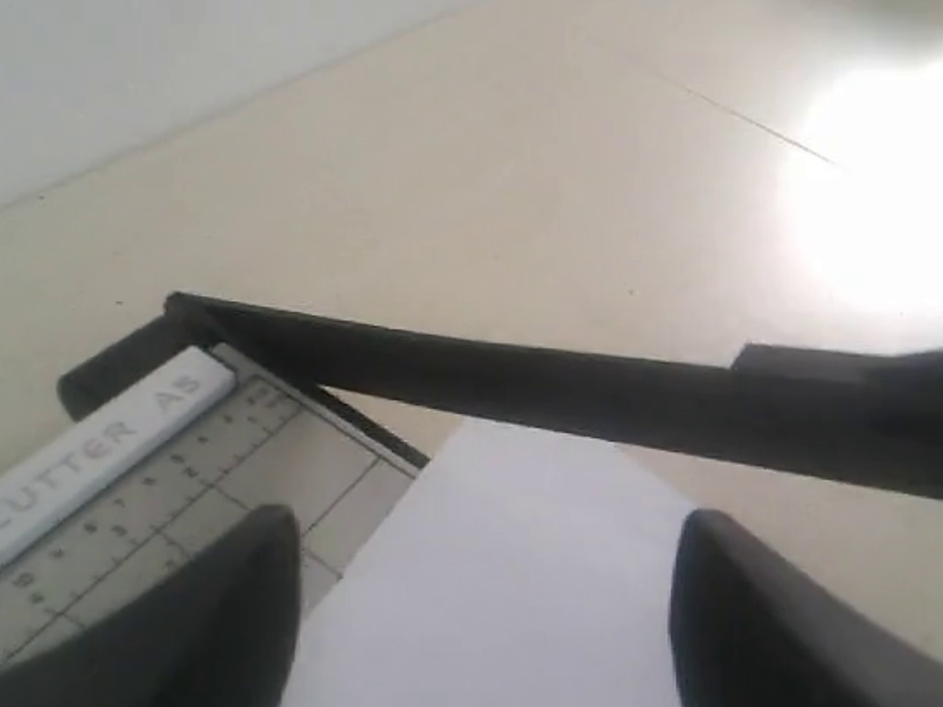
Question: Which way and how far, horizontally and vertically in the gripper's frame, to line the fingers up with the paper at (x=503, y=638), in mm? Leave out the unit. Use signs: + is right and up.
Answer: -1, -76

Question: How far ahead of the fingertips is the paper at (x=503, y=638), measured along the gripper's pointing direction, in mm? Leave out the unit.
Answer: 90

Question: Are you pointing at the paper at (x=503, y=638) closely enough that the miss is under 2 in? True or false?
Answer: false

